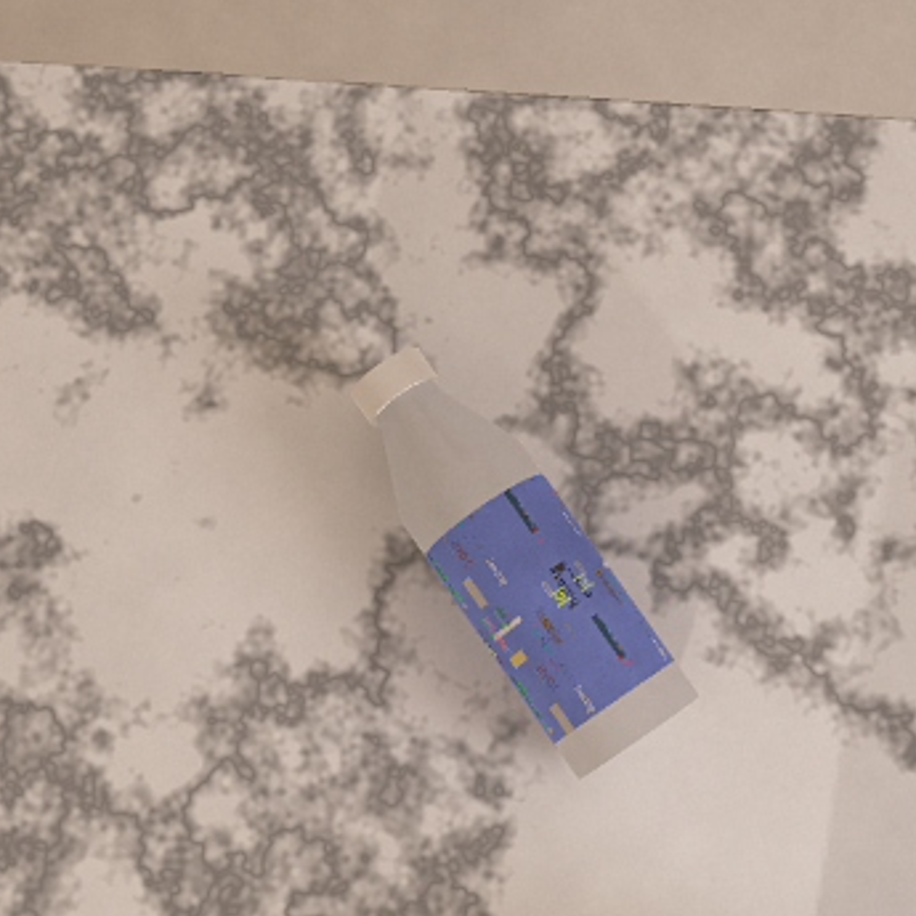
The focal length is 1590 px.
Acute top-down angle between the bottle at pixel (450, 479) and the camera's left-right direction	56 degrees
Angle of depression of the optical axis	78 degrees
